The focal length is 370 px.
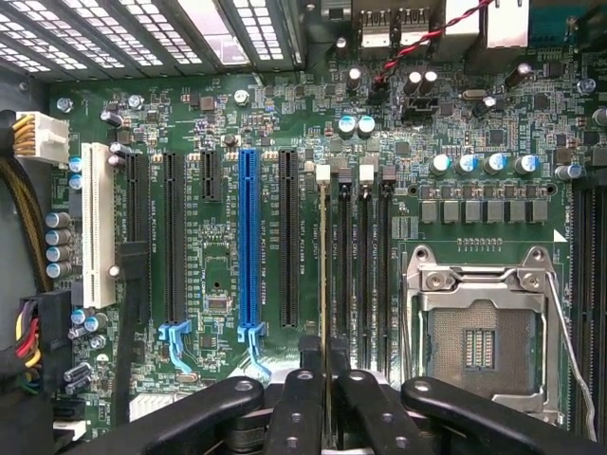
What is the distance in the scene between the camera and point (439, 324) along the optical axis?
18.6cm

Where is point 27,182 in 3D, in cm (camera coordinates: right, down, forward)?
(-14.1, -2.6, 19.0)

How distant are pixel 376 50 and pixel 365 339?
0.143m

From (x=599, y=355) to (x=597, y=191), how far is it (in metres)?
0.079

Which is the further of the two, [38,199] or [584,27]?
[38,199]

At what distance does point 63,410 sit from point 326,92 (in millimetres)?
224

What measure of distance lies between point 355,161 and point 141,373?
0.164 metres

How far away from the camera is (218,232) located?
200 millimetres

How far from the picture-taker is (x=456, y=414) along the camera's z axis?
3.51 inches

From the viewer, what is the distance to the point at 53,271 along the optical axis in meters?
0.200

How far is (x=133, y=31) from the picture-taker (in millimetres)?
155

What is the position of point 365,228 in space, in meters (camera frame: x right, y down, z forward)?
(0.032, -0.002, 0.190)

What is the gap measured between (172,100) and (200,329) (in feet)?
0.410

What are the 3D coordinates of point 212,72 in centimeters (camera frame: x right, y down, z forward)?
(-4.7, -8.4, 19.6)

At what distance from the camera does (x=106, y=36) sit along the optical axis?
0.158 metres

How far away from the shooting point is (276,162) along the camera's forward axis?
0.196 metres

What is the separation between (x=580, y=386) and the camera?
165 millimetres

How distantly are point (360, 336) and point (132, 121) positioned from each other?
0.168 meters

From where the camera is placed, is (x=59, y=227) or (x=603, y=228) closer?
(x=603, y=228)

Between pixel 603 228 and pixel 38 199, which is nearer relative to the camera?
pixel 603 228

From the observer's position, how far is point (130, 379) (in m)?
0.205
